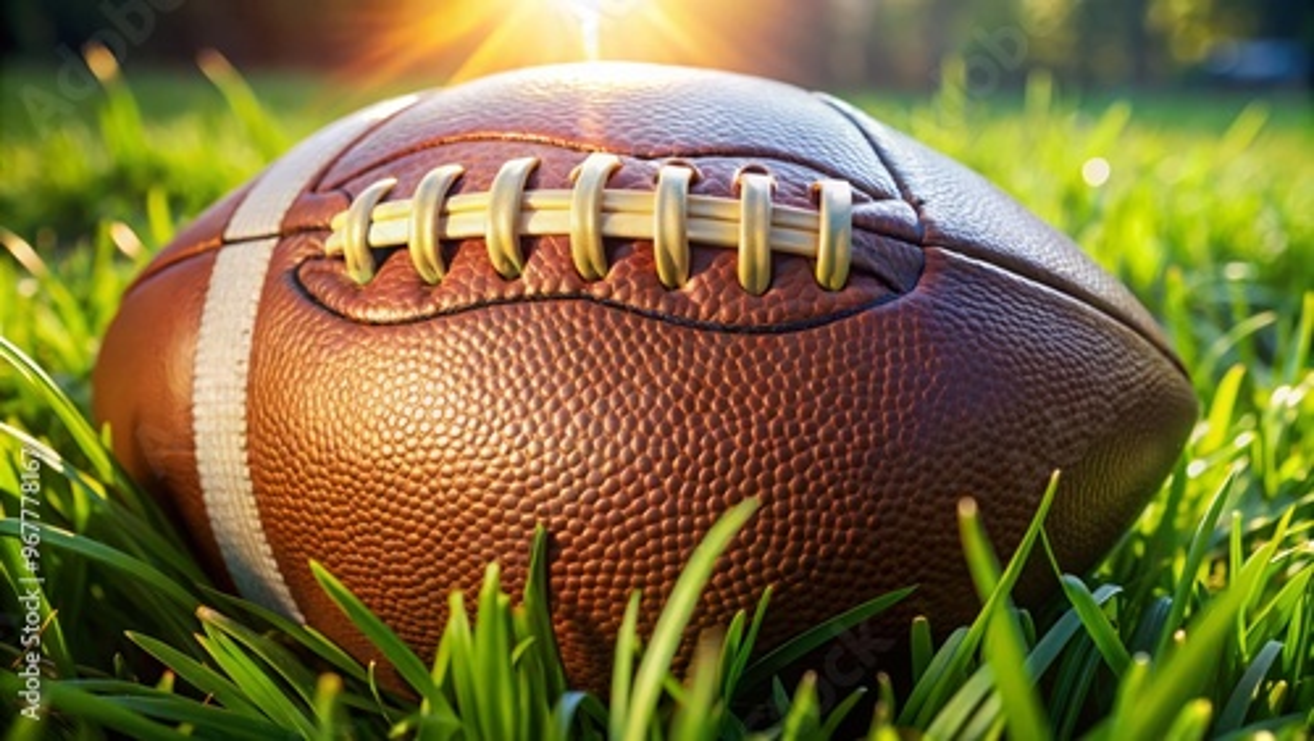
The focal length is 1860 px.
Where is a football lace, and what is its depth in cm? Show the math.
Pixel: (597, 222)
Opposite edges: (335, 216), (850, 227)
Apparent span = √((850 − 335)² + (227 − 216)²) = 515 px
Real span ≈ 12.1 cm
Distance from the camera = focal length × real span / apparent span = 1860 × 12.1 / 515 = 43.7 cm
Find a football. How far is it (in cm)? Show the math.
Pixel: (632, 363)
Opposite edges: (103, 356), (1183, 371)
Apparent span = √((1183 − 103)² + (371 − 356)²) = 1080 px
Real span ≈ 25.7 cm
Distance from the camera = focal length × real span / apparent span = 1860 × 25.7 / 1080 = 44.3 cm
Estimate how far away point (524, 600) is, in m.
0.43
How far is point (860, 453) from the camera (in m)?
0.43
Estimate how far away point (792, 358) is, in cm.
43.0
